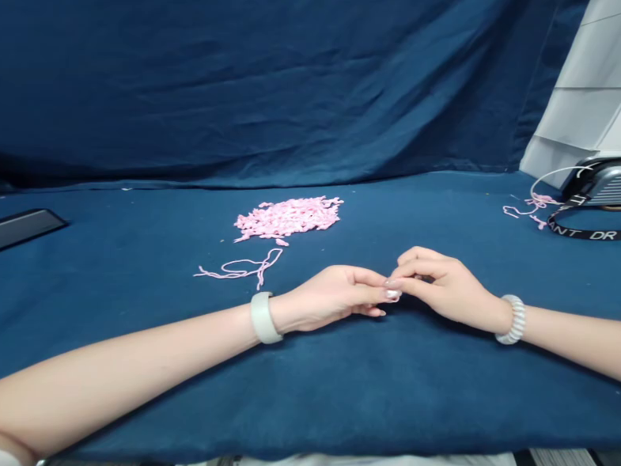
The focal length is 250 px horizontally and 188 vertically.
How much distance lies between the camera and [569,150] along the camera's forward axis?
0.418 m

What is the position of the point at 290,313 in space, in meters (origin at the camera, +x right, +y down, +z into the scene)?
(-0.016, 0.098, 0.239)

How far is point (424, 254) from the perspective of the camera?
0.252m

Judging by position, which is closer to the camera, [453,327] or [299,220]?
[453,327]

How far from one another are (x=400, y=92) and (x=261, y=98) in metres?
0.307

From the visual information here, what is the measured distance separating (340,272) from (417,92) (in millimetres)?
538

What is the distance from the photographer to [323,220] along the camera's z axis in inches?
18.63

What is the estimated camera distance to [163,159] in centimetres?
75.4

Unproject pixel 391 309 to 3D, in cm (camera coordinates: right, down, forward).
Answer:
(9.3, 11.8, 27.8)

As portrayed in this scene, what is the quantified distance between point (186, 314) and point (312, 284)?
184 millimetres

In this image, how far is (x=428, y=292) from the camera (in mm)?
225

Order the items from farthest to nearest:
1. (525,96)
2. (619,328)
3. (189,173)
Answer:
1. (189,173)
2. (525,96)
3. (619,328)

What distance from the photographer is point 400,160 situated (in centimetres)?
60.2

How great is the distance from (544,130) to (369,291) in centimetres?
66.9

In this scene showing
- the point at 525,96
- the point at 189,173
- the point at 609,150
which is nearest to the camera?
the point at 609,150

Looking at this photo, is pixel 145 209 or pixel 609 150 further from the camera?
pixel 145 209

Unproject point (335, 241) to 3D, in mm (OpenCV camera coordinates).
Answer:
(44, 19, 421)

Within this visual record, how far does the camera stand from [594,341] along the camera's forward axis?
0.543 ft

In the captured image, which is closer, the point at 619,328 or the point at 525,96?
the point at 619,328

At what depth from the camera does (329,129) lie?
0.605 m

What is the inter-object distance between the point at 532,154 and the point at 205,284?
80.8 cm

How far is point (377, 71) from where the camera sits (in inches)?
19.07

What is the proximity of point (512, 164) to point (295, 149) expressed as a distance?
22.87 inches
